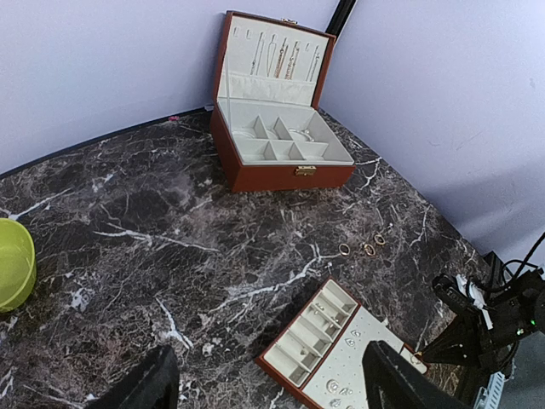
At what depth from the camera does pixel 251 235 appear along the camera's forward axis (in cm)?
41.9

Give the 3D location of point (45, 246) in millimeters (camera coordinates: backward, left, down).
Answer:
(-296, 279, 52)

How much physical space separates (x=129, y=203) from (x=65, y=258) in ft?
0.397

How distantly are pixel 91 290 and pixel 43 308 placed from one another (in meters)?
0.066

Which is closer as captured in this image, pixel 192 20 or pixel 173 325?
pixel 173 325

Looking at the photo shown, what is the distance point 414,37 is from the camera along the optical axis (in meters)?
0.576

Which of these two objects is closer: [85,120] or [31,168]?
[31,168]

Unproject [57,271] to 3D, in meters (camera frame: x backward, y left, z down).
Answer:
(-0.285, 0.251, 0.079)

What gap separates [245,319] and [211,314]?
0.042 m

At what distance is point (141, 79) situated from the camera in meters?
0.443

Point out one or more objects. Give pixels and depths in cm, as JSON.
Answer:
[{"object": "open jewelry box", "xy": [281, 145], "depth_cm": 53.2}]

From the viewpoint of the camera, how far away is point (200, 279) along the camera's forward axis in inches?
13.78

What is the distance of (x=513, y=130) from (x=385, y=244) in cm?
43.5

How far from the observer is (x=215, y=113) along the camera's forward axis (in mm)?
511

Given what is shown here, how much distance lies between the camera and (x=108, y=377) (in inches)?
9.35

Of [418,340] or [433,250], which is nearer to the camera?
[418,340]

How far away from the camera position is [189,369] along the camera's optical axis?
0.900ft

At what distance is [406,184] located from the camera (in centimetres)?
66.4
